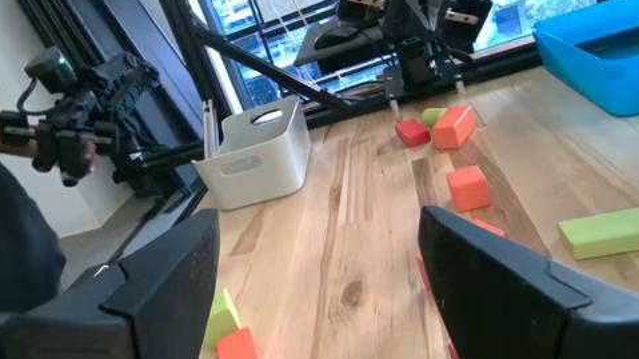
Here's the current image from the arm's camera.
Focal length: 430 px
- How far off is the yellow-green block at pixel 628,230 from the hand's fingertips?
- 30.0 centimetres.
